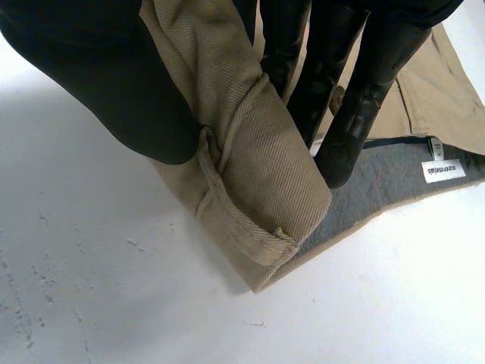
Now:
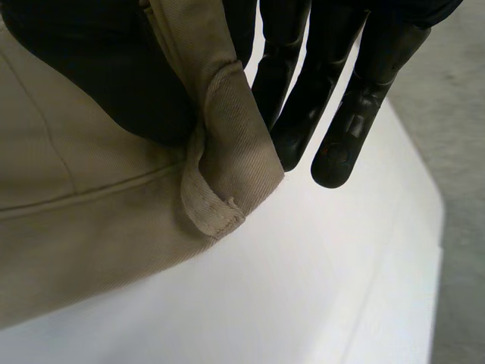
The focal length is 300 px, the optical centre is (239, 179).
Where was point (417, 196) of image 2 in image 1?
out of view
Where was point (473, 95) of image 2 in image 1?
out of view
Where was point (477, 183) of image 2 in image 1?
out of view
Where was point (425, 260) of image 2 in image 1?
out of view
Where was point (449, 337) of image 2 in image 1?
out of view
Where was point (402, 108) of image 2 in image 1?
out of view
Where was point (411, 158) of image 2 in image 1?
out of view
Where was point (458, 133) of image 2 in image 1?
out of view
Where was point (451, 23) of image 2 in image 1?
out of view
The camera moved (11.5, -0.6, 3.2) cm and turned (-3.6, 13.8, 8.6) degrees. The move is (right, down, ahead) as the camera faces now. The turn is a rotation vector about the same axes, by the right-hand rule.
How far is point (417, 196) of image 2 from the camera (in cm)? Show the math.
In image 1: out of view, so can't triangulate
Estimated depth ≈ 53.3 cm
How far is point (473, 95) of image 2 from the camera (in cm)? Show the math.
In image 1: out of view, so can't triangulate
Estimated depth ≈ 54.0 cm
